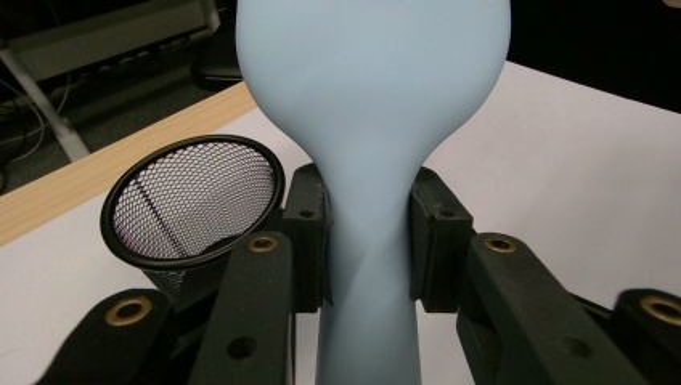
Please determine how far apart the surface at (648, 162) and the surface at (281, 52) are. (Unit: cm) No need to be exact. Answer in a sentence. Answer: distance from the surface at (648, 162) to the surface at (281, 52) is roughly 38 cm
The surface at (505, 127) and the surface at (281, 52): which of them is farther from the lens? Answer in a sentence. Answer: Comparing the surface at (505, 127) with the surface at (281, 52), the object at greater depth is the surface at (505, 127).
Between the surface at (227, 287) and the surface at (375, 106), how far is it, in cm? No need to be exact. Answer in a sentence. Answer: The Euclidean distance from the surface at (375, 106) to the surface at (227, 287) measures 5 cm.
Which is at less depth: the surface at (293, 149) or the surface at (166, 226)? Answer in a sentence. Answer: Depth-wise, of the surface at (293, 149) and the surface at (166, 226), the nearer is the surface at (166, 226).
